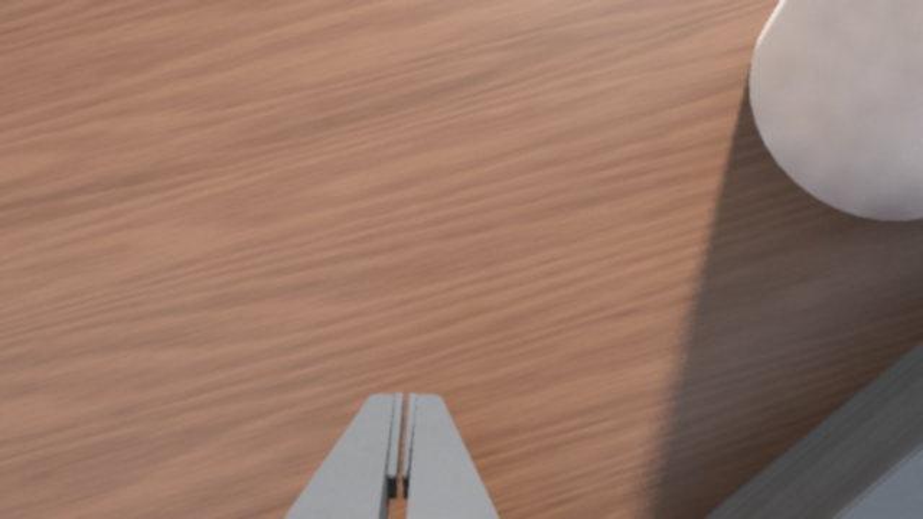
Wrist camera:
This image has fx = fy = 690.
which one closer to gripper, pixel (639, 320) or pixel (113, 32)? pixel (639, 320)
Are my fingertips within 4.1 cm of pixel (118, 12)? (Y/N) N
